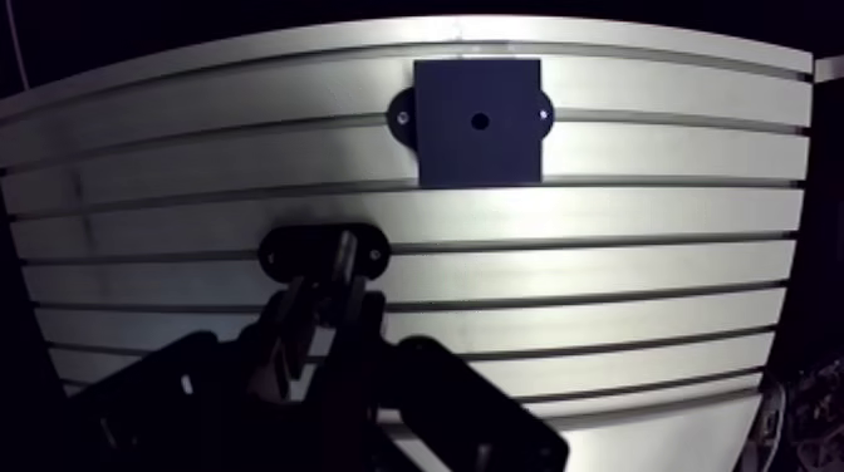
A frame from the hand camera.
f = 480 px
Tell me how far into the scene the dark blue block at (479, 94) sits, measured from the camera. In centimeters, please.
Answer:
Its depth is about 26.5 centimetres.
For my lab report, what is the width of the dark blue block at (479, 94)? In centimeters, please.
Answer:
Somewhere near 7.4 centimetres.
